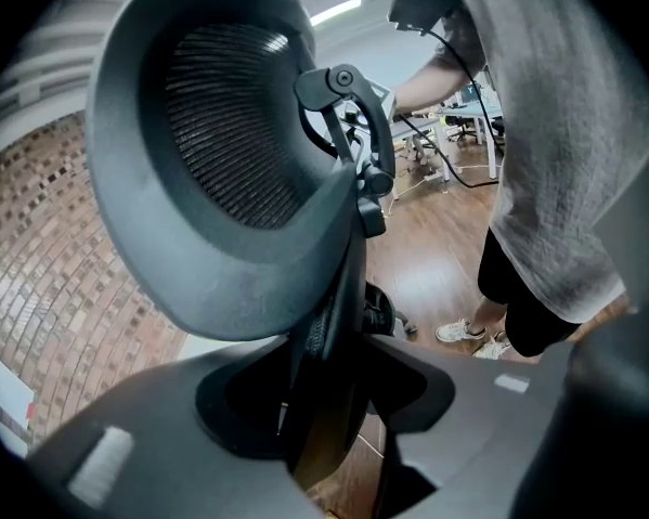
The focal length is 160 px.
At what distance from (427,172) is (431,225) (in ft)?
3.732

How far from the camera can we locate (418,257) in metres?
1.163

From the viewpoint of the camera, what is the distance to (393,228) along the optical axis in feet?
4.969

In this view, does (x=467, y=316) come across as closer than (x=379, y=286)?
Yes

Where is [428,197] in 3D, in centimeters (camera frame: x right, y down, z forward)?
(112.2, -66.0, 152.8)

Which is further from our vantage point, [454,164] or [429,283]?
[454,164]

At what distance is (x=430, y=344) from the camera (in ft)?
2.497

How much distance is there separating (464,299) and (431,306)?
0.204 metres

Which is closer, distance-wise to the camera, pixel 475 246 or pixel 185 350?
pixel 185 350

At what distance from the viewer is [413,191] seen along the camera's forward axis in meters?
1.740

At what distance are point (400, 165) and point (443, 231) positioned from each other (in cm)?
184.0

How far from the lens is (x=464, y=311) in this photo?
2.486 ft

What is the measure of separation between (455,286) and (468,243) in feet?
1.297

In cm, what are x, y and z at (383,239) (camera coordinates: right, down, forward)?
(55.2, -18.3, 149.1)

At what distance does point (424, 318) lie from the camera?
34.41 inches

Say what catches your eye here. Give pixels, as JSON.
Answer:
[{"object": "ceiling strip light", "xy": [335, 11]}]

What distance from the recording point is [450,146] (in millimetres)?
2015

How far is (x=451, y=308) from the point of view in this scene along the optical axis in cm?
81.4
